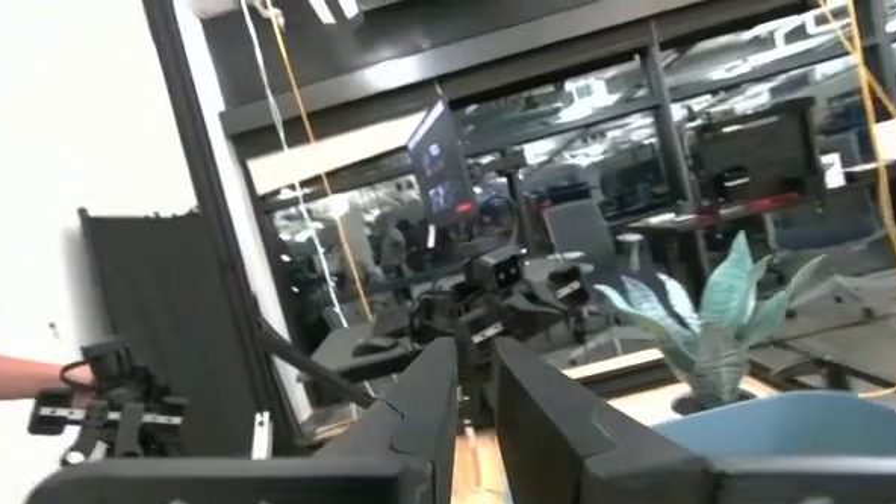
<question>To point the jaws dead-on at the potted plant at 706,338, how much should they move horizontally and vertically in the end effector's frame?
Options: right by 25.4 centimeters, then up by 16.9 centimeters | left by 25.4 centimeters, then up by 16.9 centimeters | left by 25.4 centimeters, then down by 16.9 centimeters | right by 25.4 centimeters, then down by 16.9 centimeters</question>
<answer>right by 25.4 centimeters, then down by 16.9 centimeters</answer>
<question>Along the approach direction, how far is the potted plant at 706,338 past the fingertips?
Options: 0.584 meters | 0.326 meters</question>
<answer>0.326 meters</answer>
